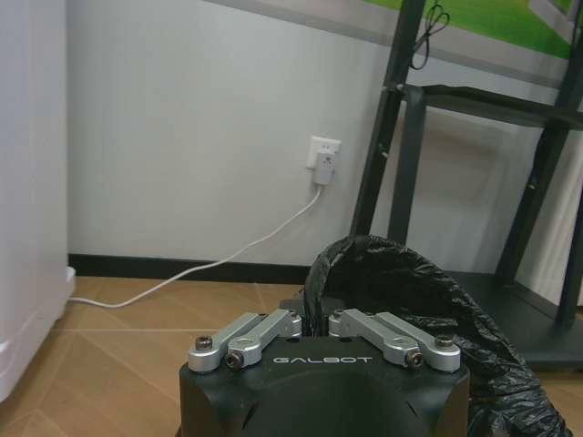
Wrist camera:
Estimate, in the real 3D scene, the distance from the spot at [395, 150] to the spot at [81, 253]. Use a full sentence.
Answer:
The distance separating the spot at [395, 150] and the spot at [81, 253] is roughly 35.1 inches.
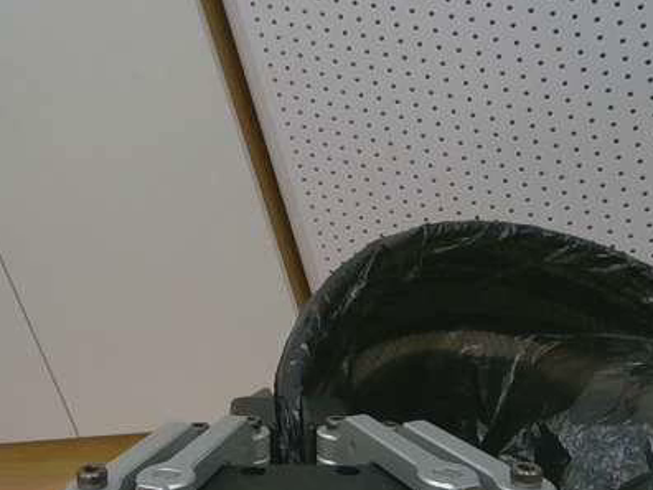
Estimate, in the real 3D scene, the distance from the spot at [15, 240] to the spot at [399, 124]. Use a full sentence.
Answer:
The distance separating the spot at [15, 240] and the spot at [399, 124] is roughly 21.1 inches.
